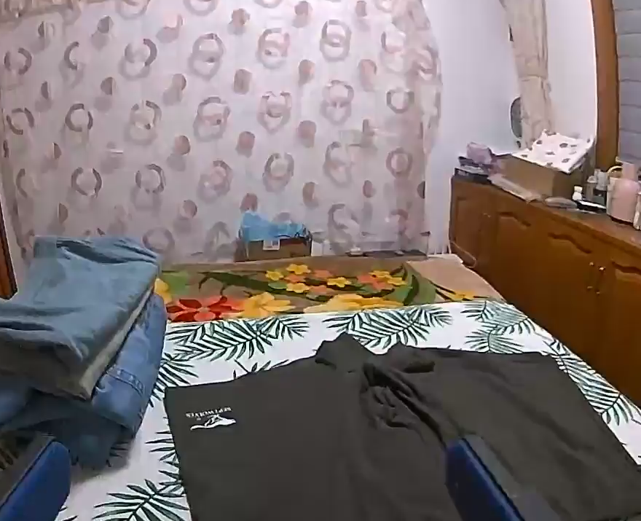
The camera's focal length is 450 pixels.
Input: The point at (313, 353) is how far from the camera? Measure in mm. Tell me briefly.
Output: Along the camera's viewing axis, the point at (313, 353) is 480 mm out.
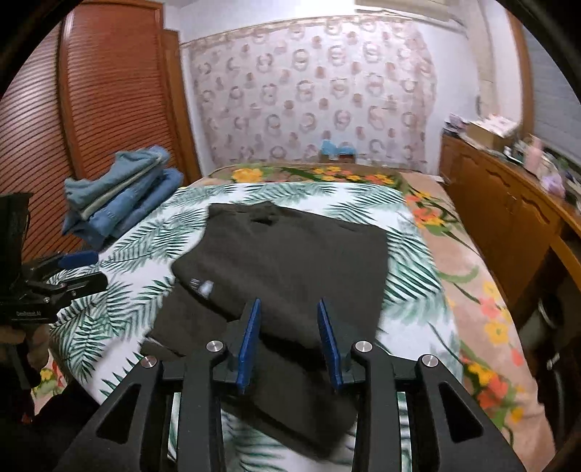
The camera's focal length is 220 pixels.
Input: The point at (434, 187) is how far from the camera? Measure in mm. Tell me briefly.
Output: Along the camera's viewing axis, the point at (434, 187) is 1061 mm out.
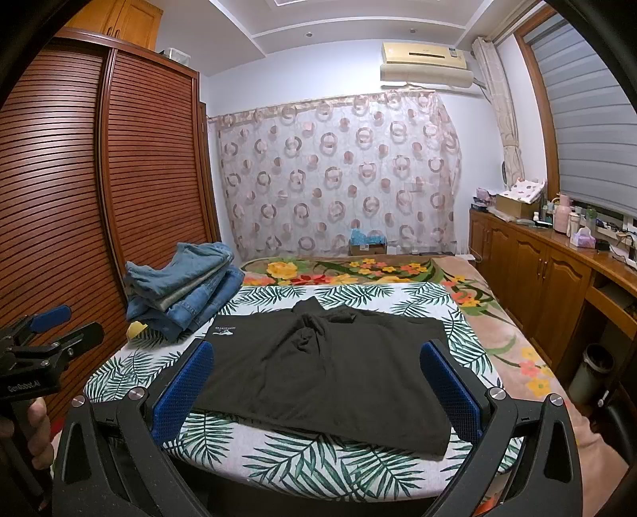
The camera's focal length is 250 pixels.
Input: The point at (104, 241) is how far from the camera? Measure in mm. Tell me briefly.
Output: Along the camera's viewing axis, the point at (104, 241) is 704 mm out.
